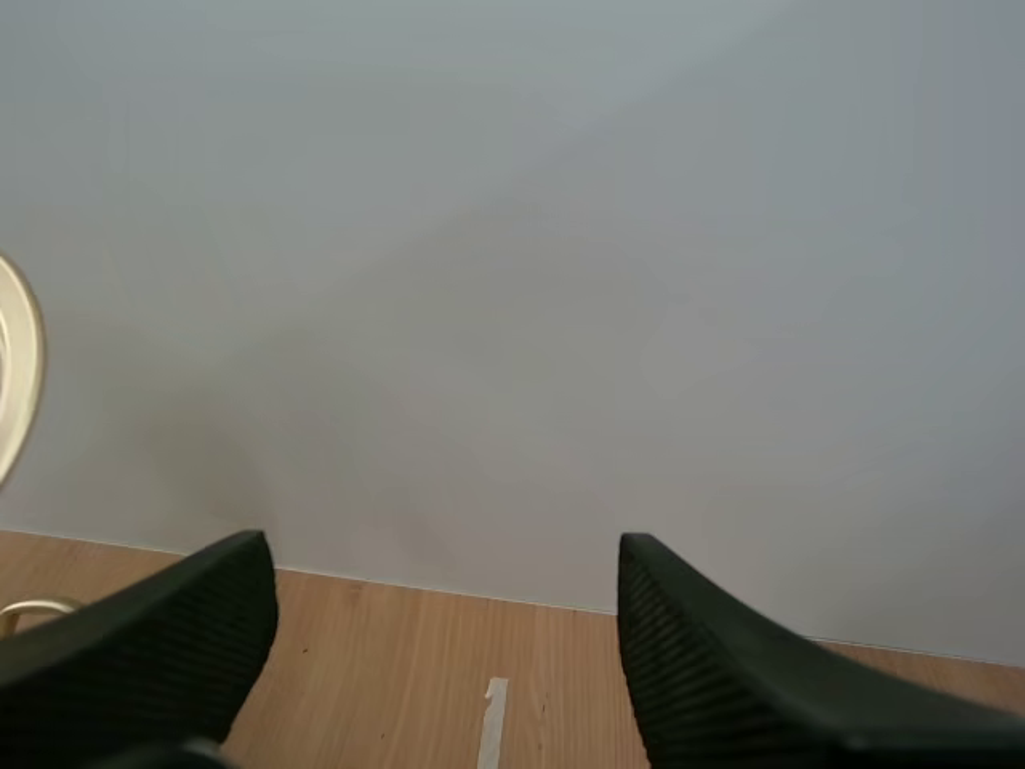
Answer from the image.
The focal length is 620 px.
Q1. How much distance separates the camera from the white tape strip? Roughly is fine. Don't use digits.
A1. Thirty-seven centimetres.

